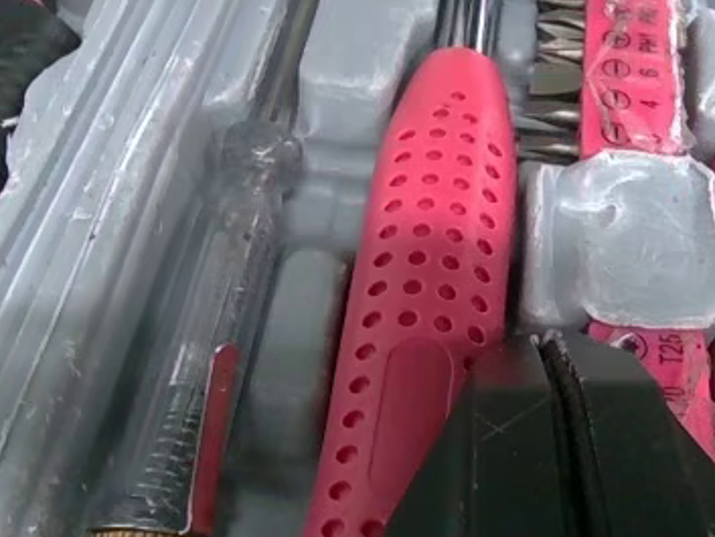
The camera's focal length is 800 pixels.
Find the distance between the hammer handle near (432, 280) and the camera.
102 millimeters
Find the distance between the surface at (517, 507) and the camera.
62 millimeters
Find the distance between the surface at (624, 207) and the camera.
113 millimeters
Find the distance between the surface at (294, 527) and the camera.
99 millimeters
